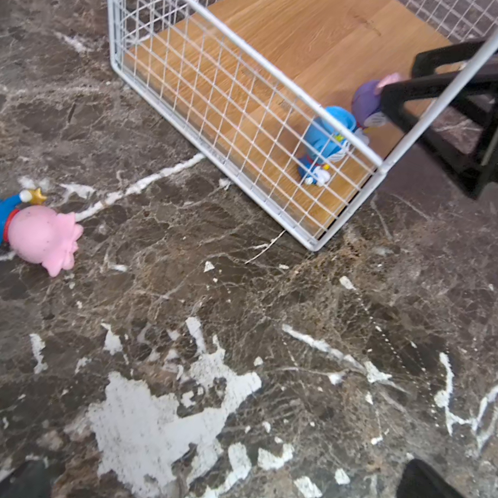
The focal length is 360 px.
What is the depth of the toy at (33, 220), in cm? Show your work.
True size ≈ 3.1 cm
Edges: (17, 254), (44, 199)
Size in pixels = √((44 − 17)² + (254 − 199)²) = 61 px
Distance from the camera = focal length × true size / size in pixels = 360 × 3.1 / 61 = 18.3 cm
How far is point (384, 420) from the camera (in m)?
0.216
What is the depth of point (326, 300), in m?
0.239
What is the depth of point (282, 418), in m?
0.204
